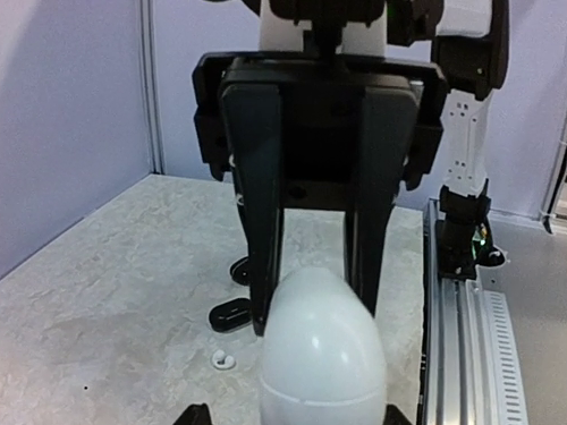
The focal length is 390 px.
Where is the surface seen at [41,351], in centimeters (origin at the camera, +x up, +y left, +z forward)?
(-18.8, 33.3, 43.5)

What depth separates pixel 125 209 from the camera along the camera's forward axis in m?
0.820

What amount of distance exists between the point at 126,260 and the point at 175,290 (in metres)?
0.133

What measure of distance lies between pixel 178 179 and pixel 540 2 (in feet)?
3.103

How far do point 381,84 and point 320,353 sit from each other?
0.099m

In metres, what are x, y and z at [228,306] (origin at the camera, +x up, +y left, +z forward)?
(-0.127, 0.075, 0.509)

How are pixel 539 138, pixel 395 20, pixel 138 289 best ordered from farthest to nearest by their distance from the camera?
pixel 539 138, pixel 138 289, pixel 395 20

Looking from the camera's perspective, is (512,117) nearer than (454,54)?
No

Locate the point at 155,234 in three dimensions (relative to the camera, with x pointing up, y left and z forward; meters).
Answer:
(-0.041, 0.249, 0.725)

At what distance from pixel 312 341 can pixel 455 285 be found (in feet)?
1.967

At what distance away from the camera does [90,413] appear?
36.3cm

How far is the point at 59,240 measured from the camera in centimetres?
68.9

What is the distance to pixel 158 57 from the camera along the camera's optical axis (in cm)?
92.8

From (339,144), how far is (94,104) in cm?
80.6

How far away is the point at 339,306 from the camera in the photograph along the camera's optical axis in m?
0.070

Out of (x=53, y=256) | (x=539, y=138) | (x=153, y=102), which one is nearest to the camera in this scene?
(x=53, y=256)

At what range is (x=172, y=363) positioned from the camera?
1.456 feet

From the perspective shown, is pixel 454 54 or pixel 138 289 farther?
pixel 138 289

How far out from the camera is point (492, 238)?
0.712m

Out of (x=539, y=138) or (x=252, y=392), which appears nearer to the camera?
(x=252, y=392)

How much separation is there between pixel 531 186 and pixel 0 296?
1.101 m

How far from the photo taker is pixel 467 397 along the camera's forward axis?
387 mm

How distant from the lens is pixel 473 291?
0.565 metres
